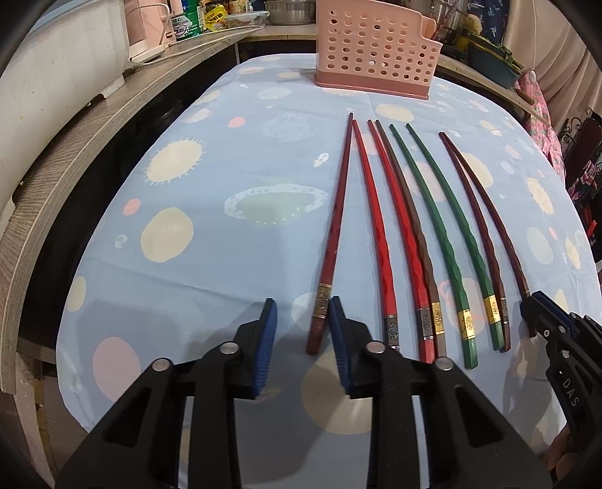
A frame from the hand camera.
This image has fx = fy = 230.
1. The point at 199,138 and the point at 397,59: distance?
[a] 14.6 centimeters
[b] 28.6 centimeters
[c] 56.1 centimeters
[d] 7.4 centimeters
b
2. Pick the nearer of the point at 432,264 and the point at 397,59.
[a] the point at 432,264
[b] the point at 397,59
a
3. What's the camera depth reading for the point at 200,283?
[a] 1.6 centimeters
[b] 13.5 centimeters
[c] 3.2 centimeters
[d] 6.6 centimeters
b
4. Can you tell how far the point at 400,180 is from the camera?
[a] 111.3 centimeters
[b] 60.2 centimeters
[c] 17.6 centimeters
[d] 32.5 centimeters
c
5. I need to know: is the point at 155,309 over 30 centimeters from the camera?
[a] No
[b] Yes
a
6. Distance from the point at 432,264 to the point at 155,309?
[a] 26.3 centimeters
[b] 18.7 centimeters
b
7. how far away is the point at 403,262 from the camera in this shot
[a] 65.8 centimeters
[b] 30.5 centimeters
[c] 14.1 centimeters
c
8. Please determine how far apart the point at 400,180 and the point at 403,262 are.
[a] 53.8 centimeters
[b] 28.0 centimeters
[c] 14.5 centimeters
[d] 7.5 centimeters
d
